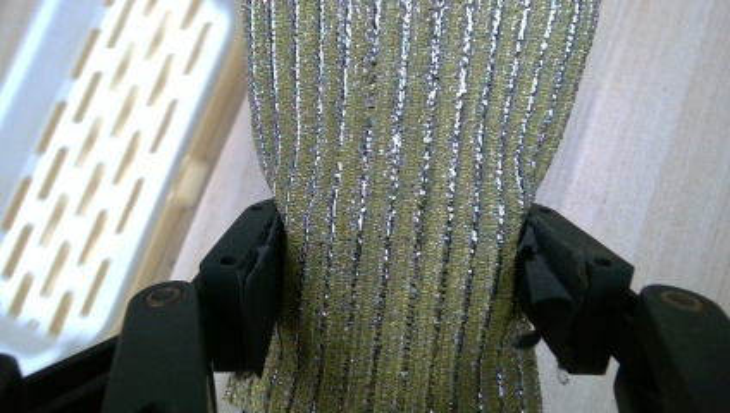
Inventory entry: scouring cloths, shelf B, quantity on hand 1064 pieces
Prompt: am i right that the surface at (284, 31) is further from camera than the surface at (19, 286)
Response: No.

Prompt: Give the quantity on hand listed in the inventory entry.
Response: 1064 pieces

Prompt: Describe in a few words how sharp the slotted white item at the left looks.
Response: Blurry and out of focus

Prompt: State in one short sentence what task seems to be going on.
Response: A gripper seems to be grasping or handling a piece of fabric.

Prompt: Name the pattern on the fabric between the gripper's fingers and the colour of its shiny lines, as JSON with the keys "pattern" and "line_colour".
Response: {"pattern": "stripes", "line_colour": "silver"}

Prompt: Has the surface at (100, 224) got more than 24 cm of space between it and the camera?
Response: No.

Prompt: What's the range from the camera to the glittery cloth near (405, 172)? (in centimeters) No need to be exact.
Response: Approx. 8 cm.

